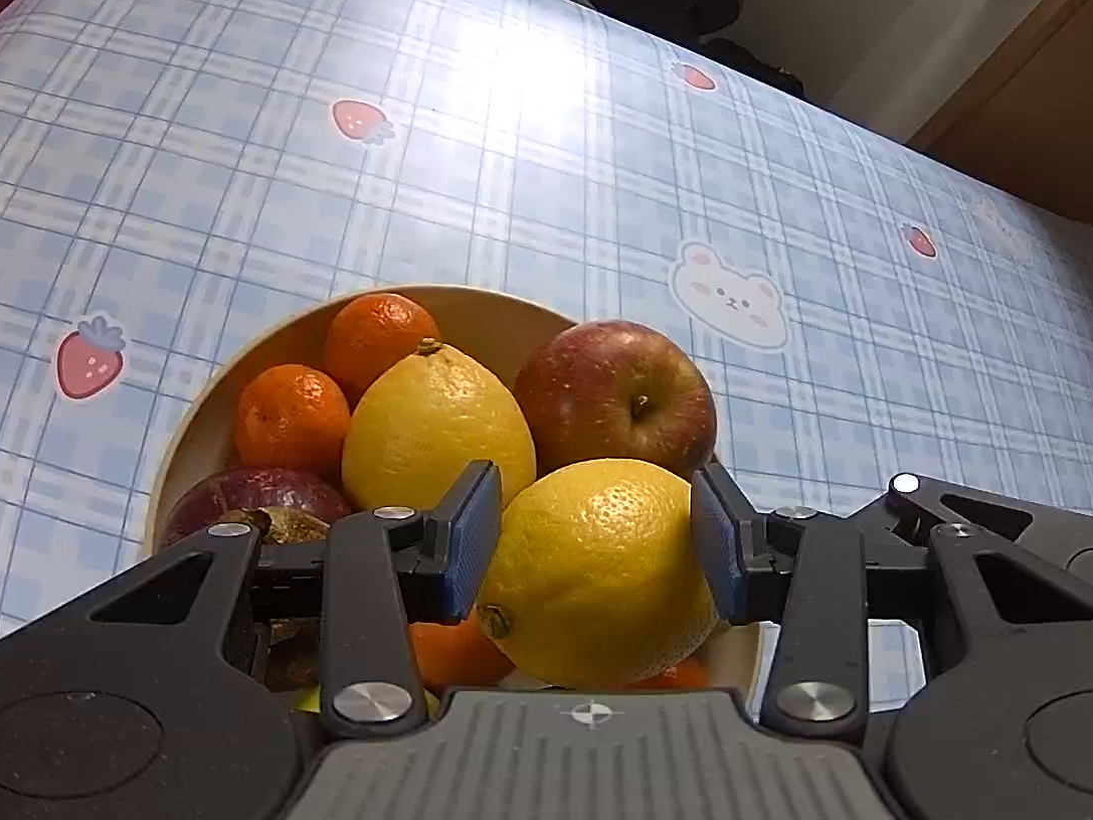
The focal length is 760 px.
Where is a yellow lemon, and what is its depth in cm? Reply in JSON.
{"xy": [437, 413], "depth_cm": 19.3}
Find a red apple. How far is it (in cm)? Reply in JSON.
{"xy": [610, 385], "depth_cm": 22.4}
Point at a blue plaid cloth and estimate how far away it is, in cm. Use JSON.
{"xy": [242, 113], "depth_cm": 29.0}
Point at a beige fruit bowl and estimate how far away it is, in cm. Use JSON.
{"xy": [499, 331], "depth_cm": 26.5}
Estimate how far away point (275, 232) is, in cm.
26.8
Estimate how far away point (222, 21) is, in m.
0.312
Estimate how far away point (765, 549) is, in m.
0.109
